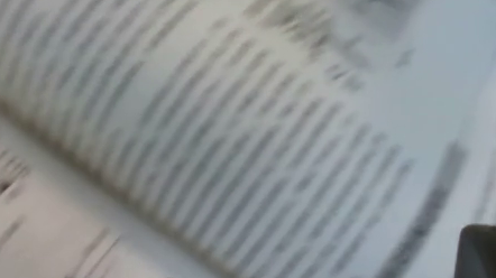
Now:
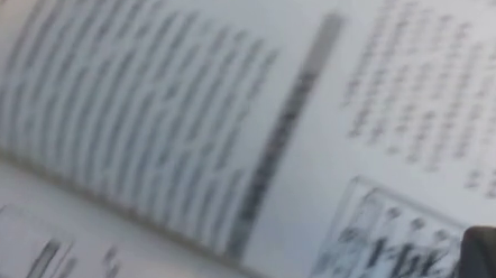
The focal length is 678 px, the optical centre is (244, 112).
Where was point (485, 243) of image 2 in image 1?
on the gripper
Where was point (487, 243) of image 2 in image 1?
on the gripper
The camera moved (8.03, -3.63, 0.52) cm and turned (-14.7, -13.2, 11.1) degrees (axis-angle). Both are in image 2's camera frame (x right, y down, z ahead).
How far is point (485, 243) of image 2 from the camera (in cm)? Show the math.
Match in image 1: it moves with the camera, so can't triangulate
Depth by eye ~ 10.1 cm
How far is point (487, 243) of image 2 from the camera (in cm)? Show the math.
Match in image 1: it moves with the camera, so can't triangulate
Depth by eye ~ 10.1 cm
